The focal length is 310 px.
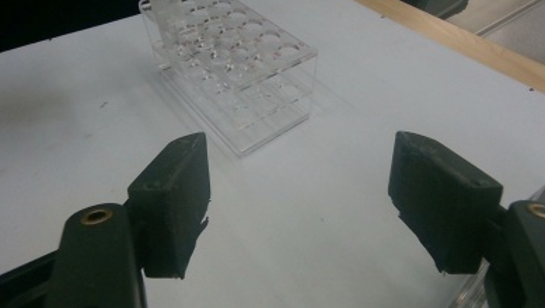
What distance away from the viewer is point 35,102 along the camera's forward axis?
0.974ft

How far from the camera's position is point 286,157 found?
25.9 centimetres

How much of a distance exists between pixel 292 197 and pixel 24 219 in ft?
0.638

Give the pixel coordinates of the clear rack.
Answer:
(234, 55)

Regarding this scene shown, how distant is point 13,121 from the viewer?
0.924 ft

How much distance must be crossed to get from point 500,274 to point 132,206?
0.084 meters

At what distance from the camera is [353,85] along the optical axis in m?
0.322

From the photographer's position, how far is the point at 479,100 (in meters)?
0.308

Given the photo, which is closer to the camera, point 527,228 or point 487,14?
point 527,228

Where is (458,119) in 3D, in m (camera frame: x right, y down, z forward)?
(0.180, -0.033, 0.289)

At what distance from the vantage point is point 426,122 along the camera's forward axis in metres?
0.287

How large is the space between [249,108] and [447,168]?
0.189 meters

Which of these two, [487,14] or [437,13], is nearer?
[437,13]

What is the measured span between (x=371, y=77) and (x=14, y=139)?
1.135 ft

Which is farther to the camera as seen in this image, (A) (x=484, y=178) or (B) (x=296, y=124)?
(B) (x=296, y=124)

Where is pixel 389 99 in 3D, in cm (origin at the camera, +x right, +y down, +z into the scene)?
(11.9, -5.6, 30.8)

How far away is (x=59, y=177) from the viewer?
24.4 cm

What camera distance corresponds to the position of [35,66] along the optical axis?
1.093 feet
